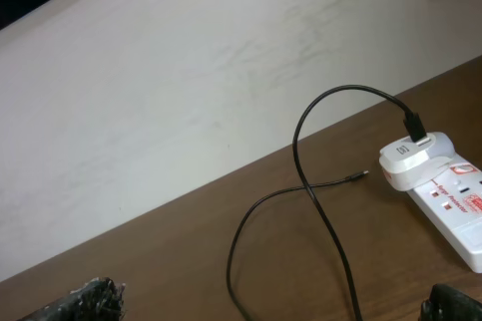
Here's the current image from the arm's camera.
> Looking from the bottom of the picture upward, is the white adapter at (414, 159) seen later than the white power strip socket at (477, 208)?
yes
> If the photo were flipped upside down, which of the white power strip socket at (477, 208) or the white adapter at (414, 159) would end up nearer the top edge?
the white power strip socket
> If a grasp were aimed at the exact centre of this view, on which side of the white adapter at (414, 159) would the gripper close, right or left?
left
